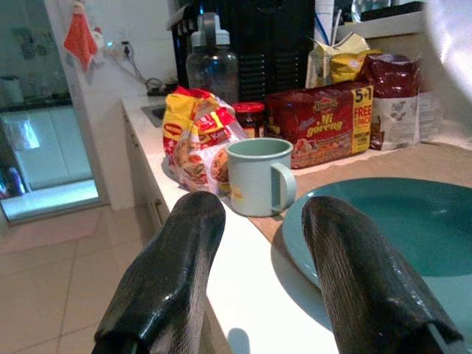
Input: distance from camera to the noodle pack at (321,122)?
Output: 484 millimetres
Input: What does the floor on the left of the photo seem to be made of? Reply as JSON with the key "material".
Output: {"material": "tile"}
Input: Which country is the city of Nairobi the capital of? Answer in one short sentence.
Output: Nairobi is the capital of Kenya.
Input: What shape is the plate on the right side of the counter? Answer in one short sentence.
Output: The plate is round.
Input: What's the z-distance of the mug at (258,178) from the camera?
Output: 339 millimetres
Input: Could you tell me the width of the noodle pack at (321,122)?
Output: 121 millimetres
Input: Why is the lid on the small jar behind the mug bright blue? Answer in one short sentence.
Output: The jar's lid is actually red, not blue.
